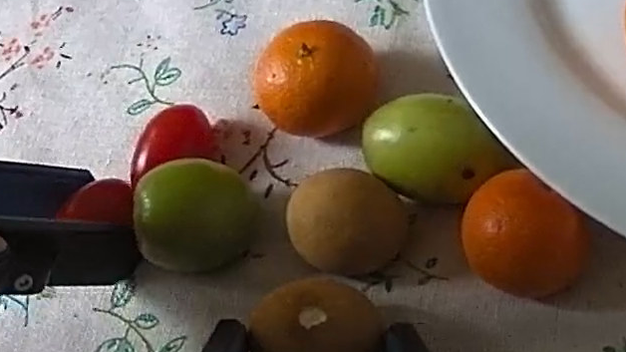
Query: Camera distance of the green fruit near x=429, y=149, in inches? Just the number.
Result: 6.8
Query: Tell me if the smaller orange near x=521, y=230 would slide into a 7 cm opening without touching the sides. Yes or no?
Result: Yes
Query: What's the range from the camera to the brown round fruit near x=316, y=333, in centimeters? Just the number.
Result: 13.8
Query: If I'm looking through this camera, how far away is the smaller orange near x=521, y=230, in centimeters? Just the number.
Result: 15.4
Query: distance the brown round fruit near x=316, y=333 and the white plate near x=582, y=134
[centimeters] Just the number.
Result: 8.0
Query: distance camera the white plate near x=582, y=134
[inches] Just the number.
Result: 6.6
